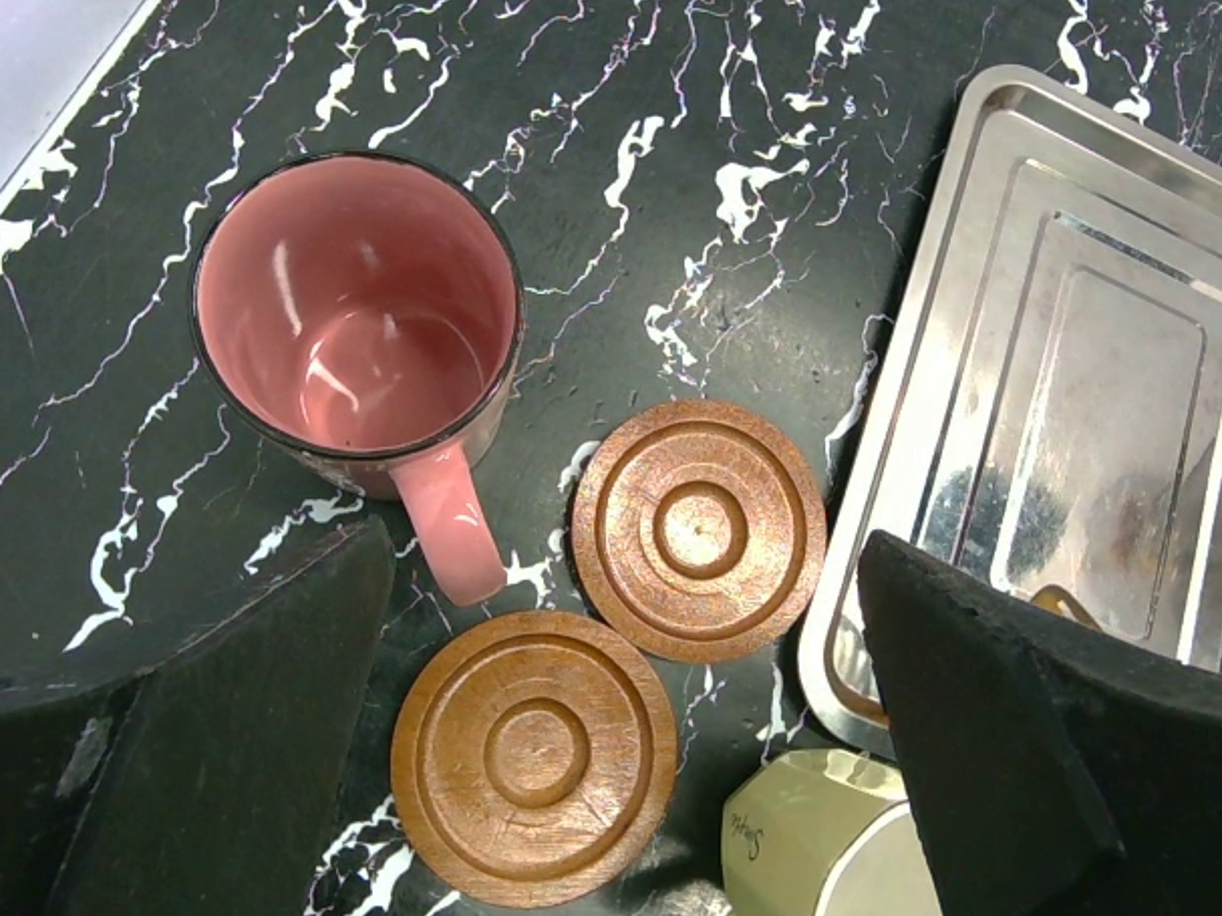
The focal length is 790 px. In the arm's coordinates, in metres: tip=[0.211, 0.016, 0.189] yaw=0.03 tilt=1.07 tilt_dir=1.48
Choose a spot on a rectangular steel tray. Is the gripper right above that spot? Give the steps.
Rectangular steel tray: pixel (1076, 429)
Spot straight below the gripper: (530, 569)
Error right in the image ≈ 0.264 m
Error up in the image ≈ 0.071 m
Image right, in the arm's axes = (cos(yaw), sin(yaw)) = (cos(0.03), sin(0.03)) = (1.000, 0.030)
Image up, in the arm's axes = (-sin(yaw), cos(yaw)) = (-0.030, 1.000)
Move = error right × image right + error up × image up = 0.264 × (1.000, 0.030) + 0.071 × (-0.030, 1.000) = (0.262, 0.079) m
Goal = tip + move = (0.211, 0.016) + (0.262, 0.079) = (0.473, 0.095) m
Length of the move = √(0.262² + 0.079²) = 0.274 m
Lined up (within 0.02 m)? 0.274 ≥ 0.02, so no
